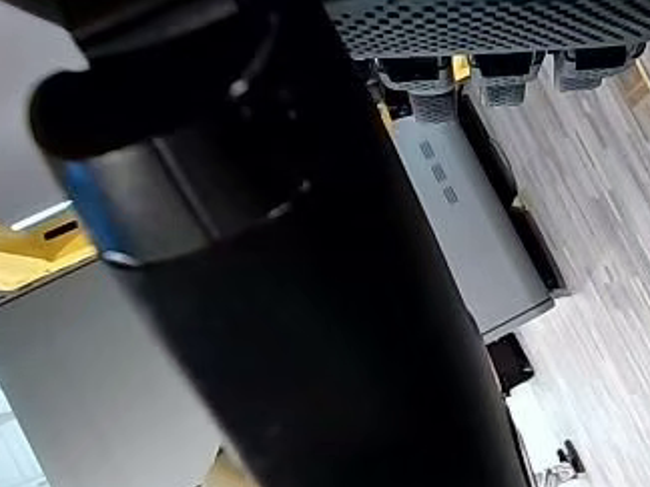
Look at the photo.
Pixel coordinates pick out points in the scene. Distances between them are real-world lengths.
Please determine how far apart the spot at pixel (273, 471) and the spot at pixel (648, 125) are. 50.8 inches.
Please determine how far apart the spot at pixel (5, 249) and the spot at pixel (616, 177) are. 50.7 inches.
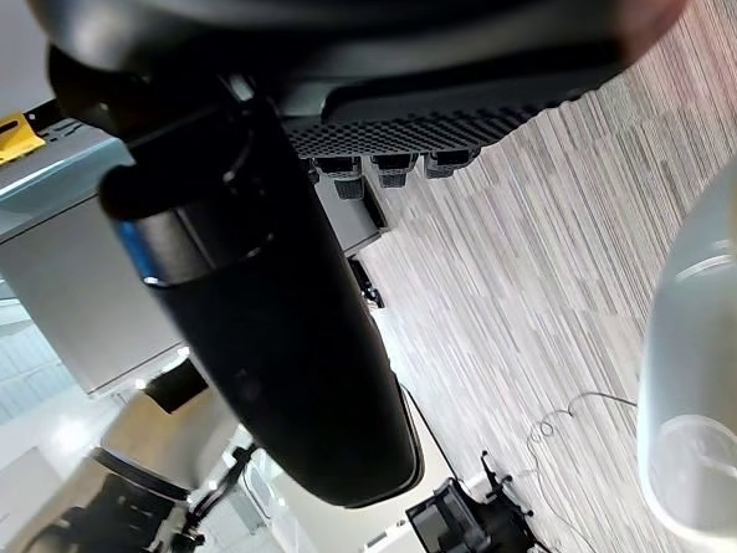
Please determine how far apart the spot at pixel (533, 139) and the spot at pixel (728, 312) are. 32.4 inches.
Please determine how far apart the spot at pixel (508, 331) and the spot at pixel (583, 416) are. 14.5 inches.
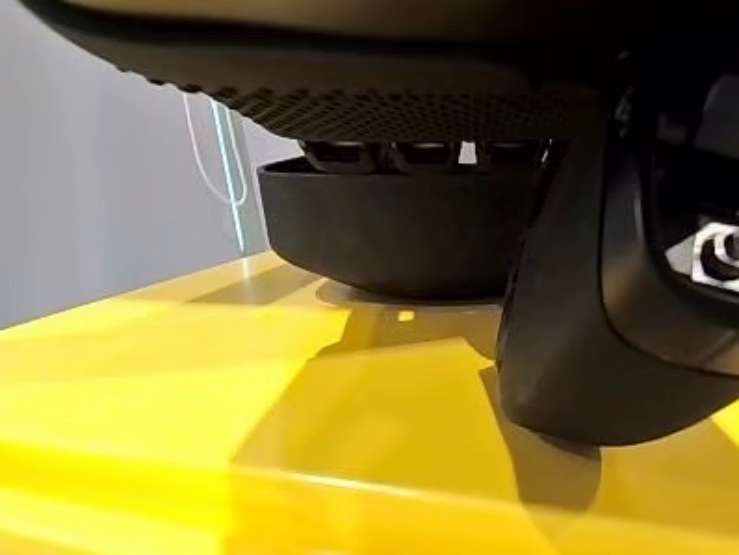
Please determine how far apart the spot at pixel (645, 258) and the spot at pixel (186, 77) are. 2.2 inches.
Please determine how far apart the spot at pixel (186, 78) and the spot at pixel (446, 457) are. 2.9 inches.
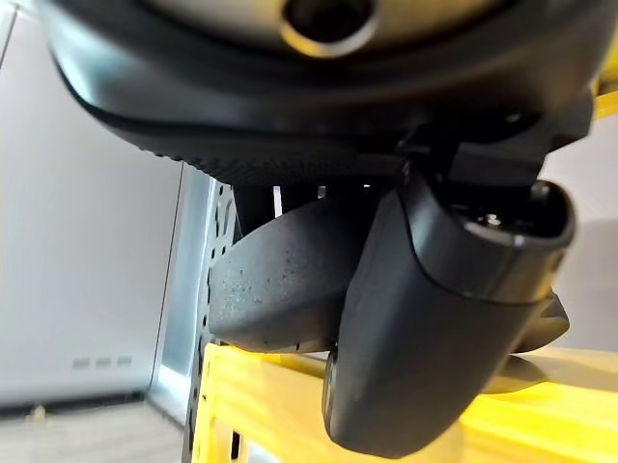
Please determine how far apart the spot at pixel (297, 220) and the spot at pixel (245, 129) are. 1.7 inches.
Please determine how far apart the spot at pixel (318, 329) and the spot at pixel (409, 300) are. 1.5 inches.
